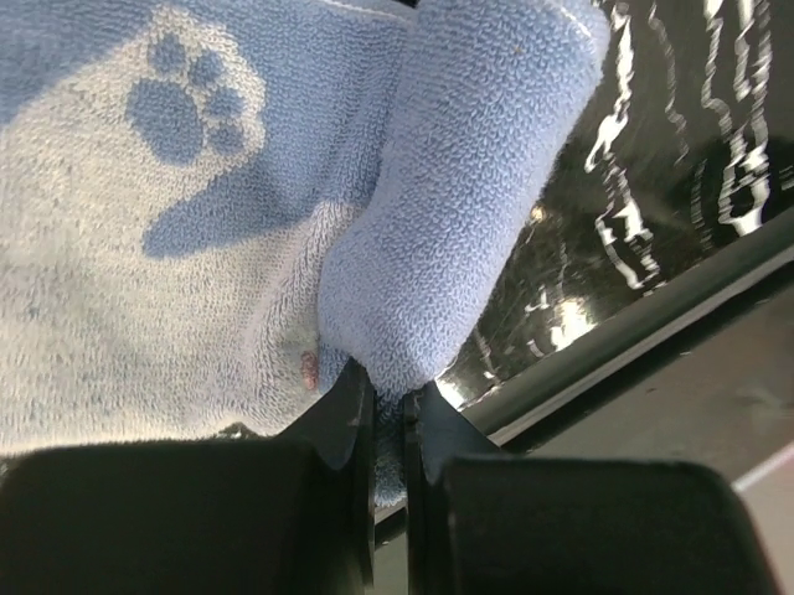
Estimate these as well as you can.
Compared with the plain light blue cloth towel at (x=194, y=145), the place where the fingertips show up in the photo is lower.
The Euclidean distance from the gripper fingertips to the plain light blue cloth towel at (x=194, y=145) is 3.5 in.
